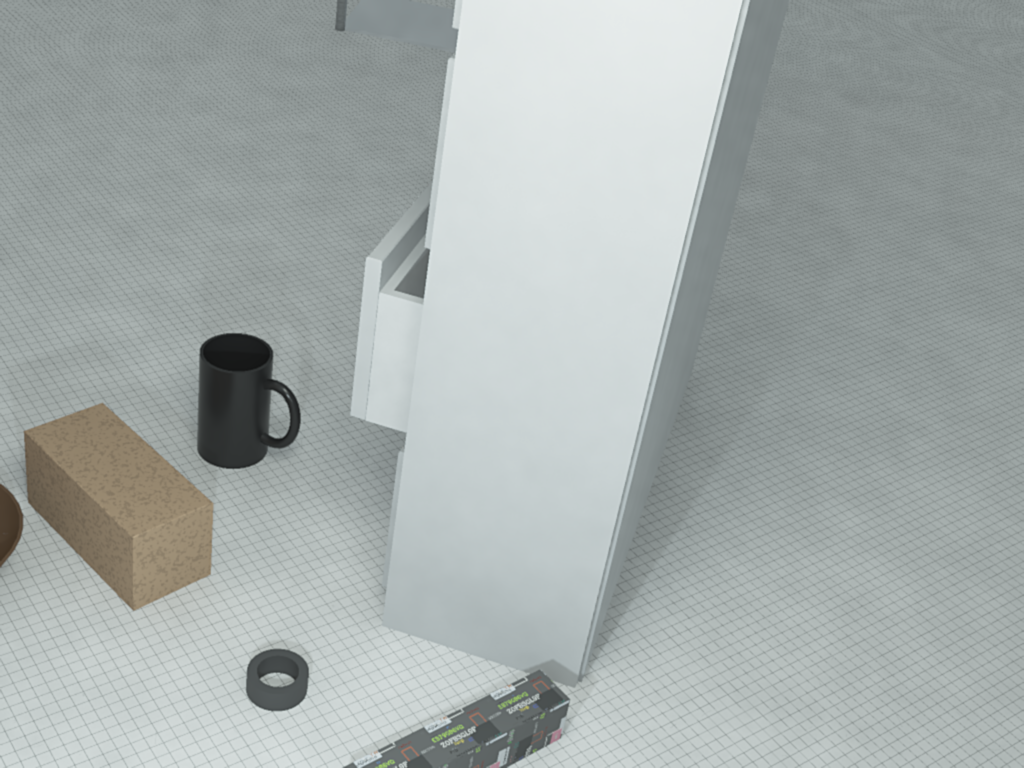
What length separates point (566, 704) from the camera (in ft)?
3.483

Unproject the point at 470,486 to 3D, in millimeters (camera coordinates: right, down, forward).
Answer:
(-31, 77, 1057)

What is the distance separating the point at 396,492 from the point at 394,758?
0.708ft

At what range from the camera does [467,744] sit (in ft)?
3.314

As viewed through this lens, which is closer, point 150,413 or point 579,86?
point 579,86

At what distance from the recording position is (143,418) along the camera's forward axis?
133.8 centimetres

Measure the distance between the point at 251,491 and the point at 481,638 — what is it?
27.4 centimetres

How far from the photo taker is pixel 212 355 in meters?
1.285

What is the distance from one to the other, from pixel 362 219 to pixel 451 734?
2.793 feet

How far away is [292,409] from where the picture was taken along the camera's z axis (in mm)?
1260

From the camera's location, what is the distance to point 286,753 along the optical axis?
103.6 centimetres

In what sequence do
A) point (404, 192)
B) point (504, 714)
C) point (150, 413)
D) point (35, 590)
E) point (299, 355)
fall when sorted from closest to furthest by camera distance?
point (504, 714), point (35, 590), point (150, 413), point (299, 355), point (404, 192)

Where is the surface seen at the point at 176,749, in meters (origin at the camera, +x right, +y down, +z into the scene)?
(-0.243, 0.265, 1.025)

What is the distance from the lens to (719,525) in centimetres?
133.2

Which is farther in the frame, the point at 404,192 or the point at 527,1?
the point at 404,192

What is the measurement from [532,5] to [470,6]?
40mm

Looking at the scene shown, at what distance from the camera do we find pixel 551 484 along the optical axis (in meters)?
1.034

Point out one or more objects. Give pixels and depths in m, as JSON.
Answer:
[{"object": "box", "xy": [119, 504], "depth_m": 1.115}, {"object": "mug", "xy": [239, 401], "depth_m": 1.254}]
